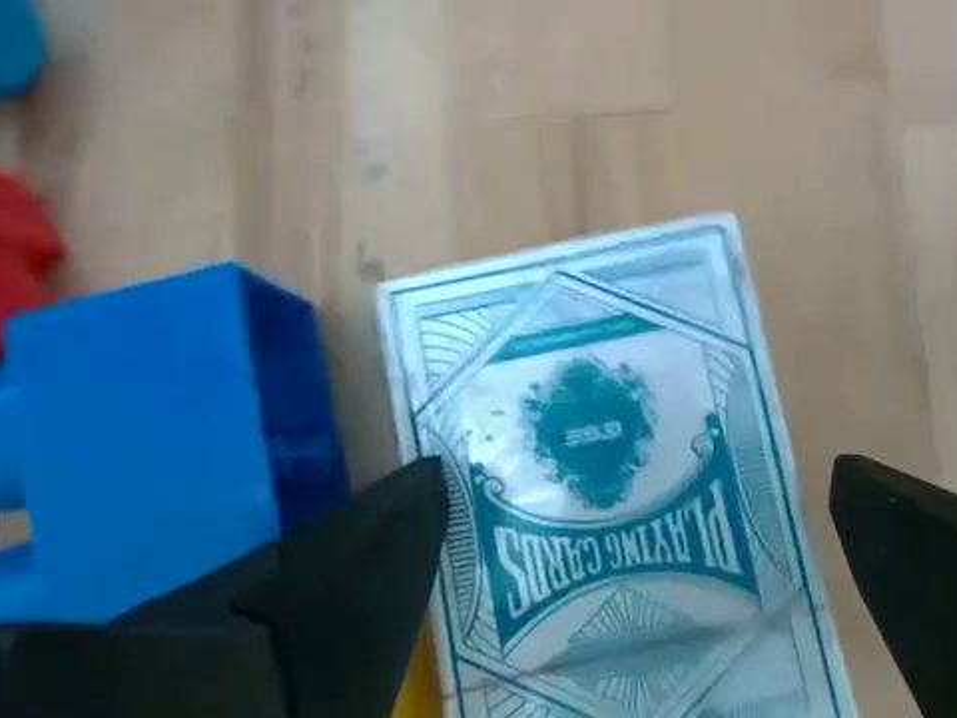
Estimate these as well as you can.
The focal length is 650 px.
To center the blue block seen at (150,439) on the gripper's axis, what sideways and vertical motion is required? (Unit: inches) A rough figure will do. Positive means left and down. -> [3, -1]
